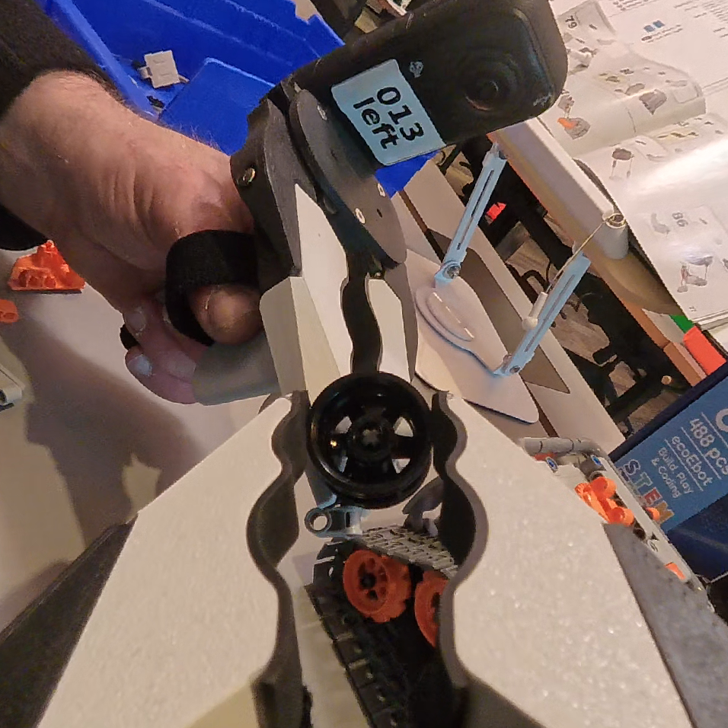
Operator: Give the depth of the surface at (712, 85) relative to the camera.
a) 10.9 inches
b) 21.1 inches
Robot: b
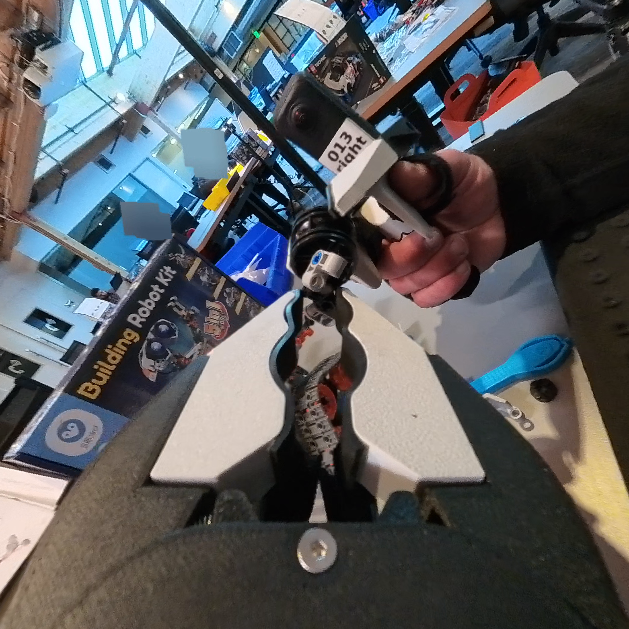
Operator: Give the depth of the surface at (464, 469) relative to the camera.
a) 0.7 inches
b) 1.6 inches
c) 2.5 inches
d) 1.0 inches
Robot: c
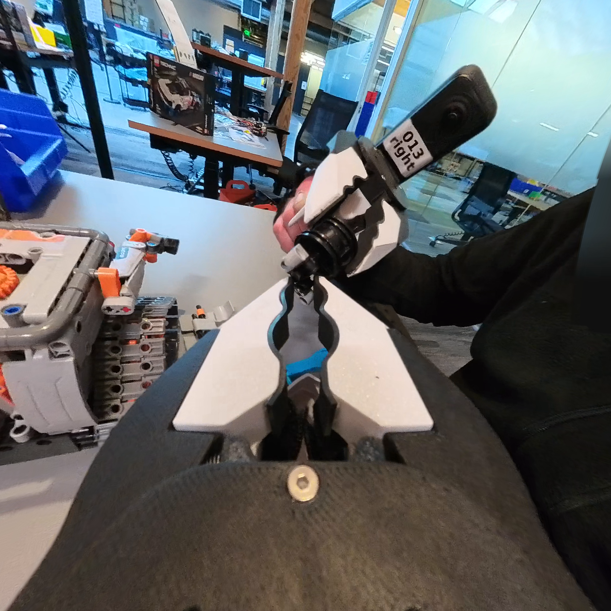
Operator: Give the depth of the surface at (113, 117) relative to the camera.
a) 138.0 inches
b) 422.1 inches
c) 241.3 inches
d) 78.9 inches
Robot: a
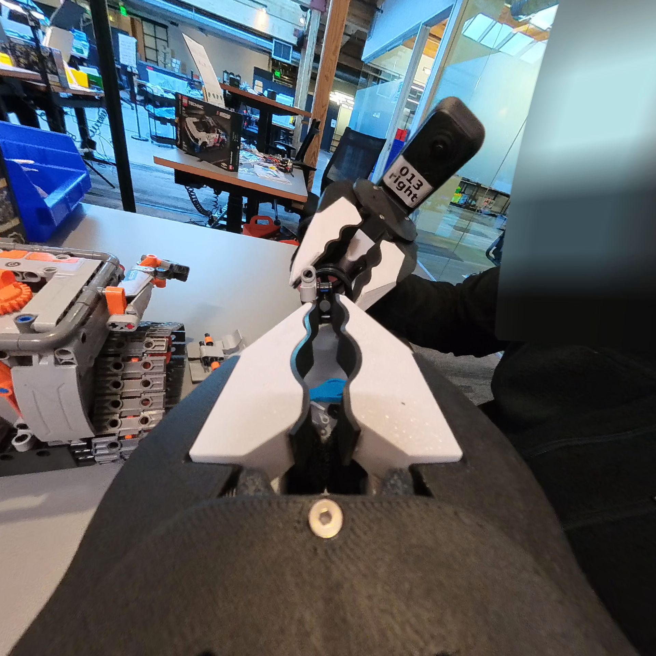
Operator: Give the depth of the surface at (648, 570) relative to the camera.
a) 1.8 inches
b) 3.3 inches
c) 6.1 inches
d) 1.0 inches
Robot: c
